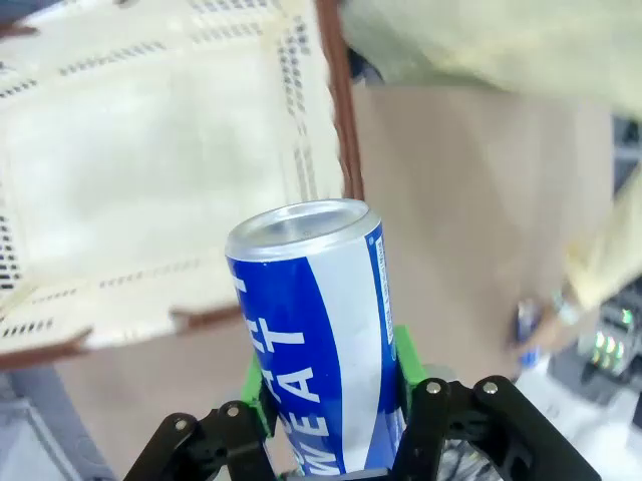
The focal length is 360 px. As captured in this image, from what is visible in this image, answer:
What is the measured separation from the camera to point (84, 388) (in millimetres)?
394

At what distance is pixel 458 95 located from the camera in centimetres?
52.5

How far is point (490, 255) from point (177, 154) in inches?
22.19

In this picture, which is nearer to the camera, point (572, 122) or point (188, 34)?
point (188, 34)

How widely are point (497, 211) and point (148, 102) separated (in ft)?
1.96

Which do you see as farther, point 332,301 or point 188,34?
point 188,34

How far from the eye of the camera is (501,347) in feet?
2.40

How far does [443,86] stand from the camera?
1.673 ft

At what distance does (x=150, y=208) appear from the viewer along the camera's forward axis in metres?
0.39

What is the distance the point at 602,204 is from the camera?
2.536 feet

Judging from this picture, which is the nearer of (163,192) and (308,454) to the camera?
(308,454)

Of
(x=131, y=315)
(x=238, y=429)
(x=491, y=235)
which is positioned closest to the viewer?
(x=238, y=429)

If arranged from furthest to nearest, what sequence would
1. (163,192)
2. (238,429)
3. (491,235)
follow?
(491,235), (163,192), (238,429)

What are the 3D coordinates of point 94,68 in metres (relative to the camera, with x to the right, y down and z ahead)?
(-0.248, -0.204, 0.324)

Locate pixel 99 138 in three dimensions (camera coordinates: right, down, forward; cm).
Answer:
(-24.2, -12.4, 34.9)

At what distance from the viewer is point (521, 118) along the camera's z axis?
59.8cm

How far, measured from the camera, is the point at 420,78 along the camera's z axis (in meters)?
0.50

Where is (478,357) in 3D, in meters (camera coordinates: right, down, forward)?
(0.353, 0.233, 0.703)

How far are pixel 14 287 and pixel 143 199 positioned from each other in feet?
0.65

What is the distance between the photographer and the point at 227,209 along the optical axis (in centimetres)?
42.3

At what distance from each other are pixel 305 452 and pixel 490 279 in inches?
24.99

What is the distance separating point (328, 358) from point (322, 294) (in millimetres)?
21

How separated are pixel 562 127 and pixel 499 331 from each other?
0.48 metres
